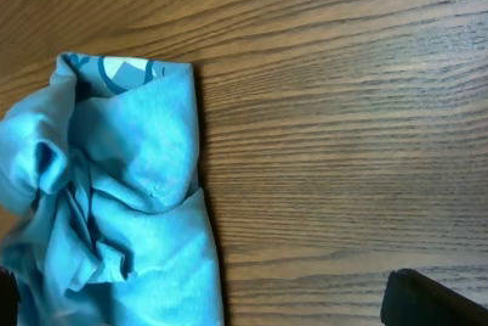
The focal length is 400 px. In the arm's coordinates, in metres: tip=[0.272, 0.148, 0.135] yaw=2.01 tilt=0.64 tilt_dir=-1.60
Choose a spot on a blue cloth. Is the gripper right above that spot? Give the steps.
Blue cloth: pixel (86, 164)
Going straight down, the gripper lands at: (350, 174)
Error right in the picture ~ -0.177 m
Error up in the picture ~ -0.010 m (measured parallel to the ground, though from here the point appears above the landing spot)
Picture right, in the arm's axes = (cos(yaw), sin(yaw)) = (cos(2.01), sin(2.01)) = (-0.425, 0.905)
Picture up, in the arm's axes = (-sin(yaw), cos(yaw)) = (-0.905, -0.425)
Move = error right * picture right + error up * picture up = -0.177 * (-0.425, 0.905) + (-0.010) * (-0.905, -0.425) = (0.084, -0.156) m
Target = tip + move = (0.272, 0.148) + (0.084, -0.156) = (0.356, -0.008) m
Distance to move = sqrt(0.084**2 + (-0.156)**2) = 0.177 m
Lined up (within 0.02 m)? 0.177 >= 0.02, so no
